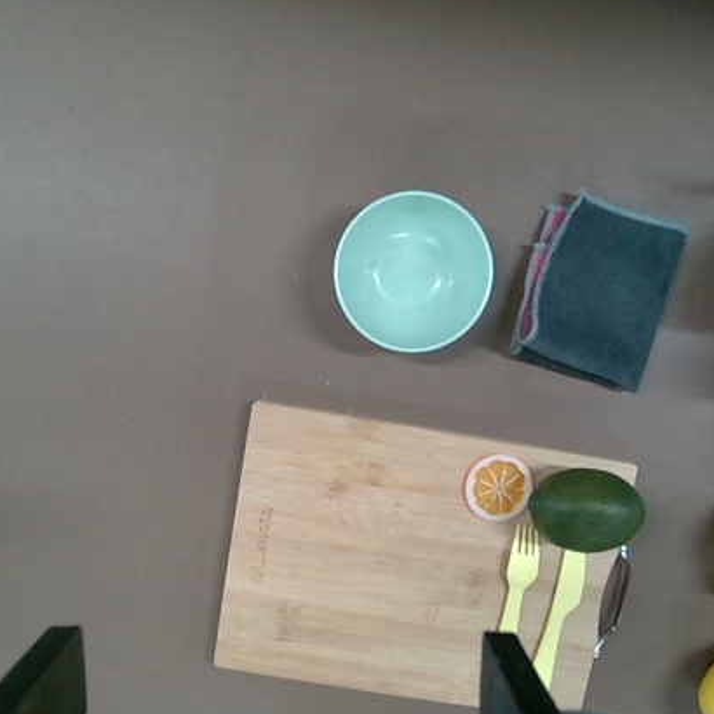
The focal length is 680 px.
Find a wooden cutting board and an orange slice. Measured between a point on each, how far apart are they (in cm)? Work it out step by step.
Wooden cutting board: at (366, 582), depth ~ 58.0 cm
Orange slice: at (497, 481), depth ~ 56.3 cm
Difference across the image ~ 14.0 cm
Depth difference = 58.0 - 56.3 = 1.7 cm
Total distance = sqrt(difference across the image**2 + depth difference**2) = sqrt(14.0**2 + 1.7**2) = 14.1 cm
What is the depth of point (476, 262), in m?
0.518
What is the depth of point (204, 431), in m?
0.578
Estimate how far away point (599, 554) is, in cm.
57.6
